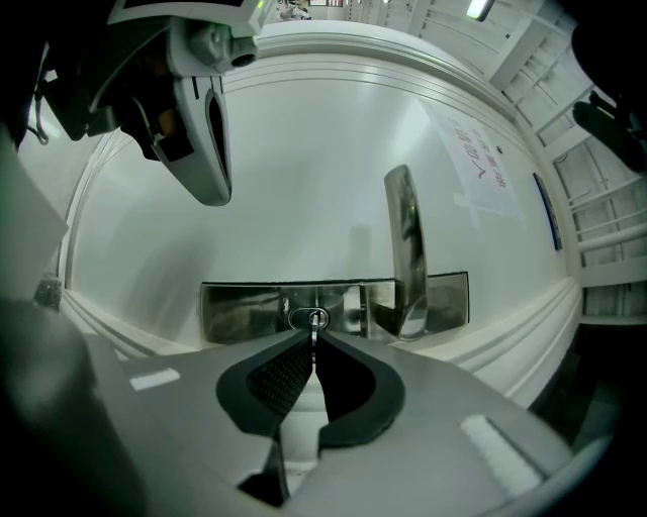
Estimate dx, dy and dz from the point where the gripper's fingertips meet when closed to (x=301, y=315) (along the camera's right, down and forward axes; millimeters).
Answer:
(-12, 3, 31)

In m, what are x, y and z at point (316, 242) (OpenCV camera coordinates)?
(-0.006, -0.014, 0.161)

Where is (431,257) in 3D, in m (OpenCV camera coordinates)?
(0.131, 0.003, 0.162)

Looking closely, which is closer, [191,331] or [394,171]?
[394,171]

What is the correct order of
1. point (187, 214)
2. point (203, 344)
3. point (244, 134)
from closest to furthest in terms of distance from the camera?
1. point (203, 344)
2. point (187, 214)
3. point (244, 134)

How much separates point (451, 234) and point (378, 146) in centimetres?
15.9

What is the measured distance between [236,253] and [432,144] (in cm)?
34.3

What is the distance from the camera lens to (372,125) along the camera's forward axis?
0.20m

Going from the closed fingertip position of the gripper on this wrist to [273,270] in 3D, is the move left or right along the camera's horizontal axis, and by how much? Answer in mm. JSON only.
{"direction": "left", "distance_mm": 44}

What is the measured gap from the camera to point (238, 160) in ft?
0.58

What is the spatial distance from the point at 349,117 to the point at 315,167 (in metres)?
0.13

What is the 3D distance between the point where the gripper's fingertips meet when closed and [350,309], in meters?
0.05

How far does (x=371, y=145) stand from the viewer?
186 mm

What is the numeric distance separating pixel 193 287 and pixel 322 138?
25.7 centimetres

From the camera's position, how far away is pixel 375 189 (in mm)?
174

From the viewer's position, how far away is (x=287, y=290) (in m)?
0.14

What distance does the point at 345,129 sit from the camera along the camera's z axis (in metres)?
0.19

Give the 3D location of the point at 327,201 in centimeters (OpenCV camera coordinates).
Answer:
(0.6, -6.2, 16.9)

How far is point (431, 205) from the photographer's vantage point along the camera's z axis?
0.569ft

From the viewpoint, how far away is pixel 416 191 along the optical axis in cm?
17.6

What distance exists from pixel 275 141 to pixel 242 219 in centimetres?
12.5

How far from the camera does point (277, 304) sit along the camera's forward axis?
140 millimetres

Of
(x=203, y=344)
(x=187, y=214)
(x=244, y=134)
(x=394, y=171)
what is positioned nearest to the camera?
(x=394, y=171)

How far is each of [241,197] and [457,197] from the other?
0.996ft

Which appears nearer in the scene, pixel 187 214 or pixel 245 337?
pixel 245 337

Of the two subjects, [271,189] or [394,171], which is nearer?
[394,171]

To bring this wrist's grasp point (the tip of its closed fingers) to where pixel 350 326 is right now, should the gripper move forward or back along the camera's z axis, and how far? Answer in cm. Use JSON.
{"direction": "forward", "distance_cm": 3.0}
